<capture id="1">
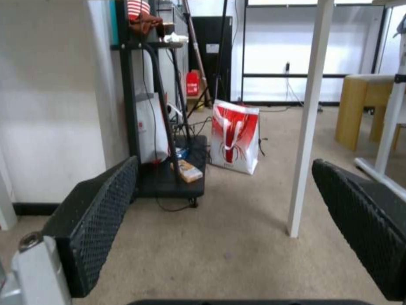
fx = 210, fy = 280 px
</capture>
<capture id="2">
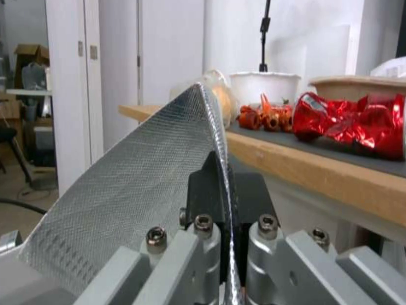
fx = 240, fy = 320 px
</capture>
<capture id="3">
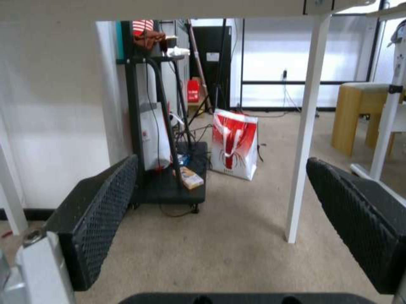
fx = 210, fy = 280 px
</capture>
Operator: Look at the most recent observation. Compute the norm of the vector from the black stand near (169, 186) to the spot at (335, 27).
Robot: 281.0cm
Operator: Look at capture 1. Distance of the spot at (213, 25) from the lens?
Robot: 262.1cm
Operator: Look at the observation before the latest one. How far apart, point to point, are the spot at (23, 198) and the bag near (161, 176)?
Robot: 237.0cm
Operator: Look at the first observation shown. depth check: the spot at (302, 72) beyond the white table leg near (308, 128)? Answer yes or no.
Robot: yes
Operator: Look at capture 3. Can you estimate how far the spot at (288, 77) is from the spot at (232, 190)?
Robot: 213.5cm
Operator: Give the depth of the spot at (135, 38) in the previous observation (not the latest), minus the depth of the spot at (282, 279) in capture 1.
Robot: 49.5cm
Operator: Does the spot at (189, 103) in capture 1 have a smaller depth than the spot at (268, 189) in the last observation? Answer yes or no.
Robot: no
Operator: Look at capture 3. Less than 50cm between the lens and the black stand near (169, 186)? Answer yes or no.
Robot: no
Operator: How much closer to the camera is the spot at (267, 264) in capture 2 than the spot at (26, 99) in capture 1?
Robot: 78.4cm
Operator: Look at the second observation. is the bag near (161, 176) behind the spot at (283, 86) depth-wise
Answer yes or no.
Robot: no
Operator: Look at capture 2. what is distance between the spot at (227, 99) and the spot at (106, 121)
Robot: 86.6cm
